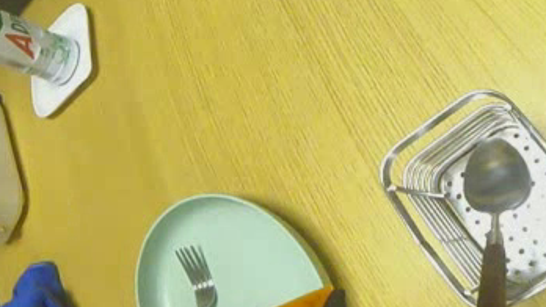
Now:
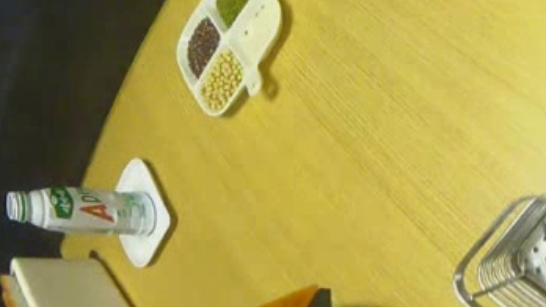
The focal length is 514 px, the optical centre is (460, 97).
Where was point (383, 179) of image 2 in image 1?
[325, 71]
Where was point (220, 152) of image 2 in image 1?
[168, 12]
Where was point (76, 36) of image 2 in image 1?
out of view
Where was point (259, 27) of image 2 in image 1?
out of view
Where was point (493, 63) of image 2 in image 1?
out of view
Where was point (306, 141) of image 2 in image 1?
[259, 20]
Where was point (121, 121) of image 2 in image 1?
out of view
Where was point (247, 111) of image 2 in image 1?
out of view
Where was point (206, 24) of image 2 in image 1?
out of view
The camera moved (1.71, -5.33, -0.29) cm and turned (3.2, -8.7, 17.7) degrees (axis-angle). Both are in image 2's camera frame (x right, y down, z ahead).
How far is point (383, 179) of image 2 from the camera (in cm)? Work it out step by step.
In image 1: (325, 71)
Lens distortion: too large to triangulate
Depth by eye ≈ 40.4 cm
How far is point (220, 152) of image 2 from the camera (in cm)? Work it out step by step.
In image 1: (168, 12)
Lens distortion: too large to triangulate
Depth by eye ≈ 52.4 cm
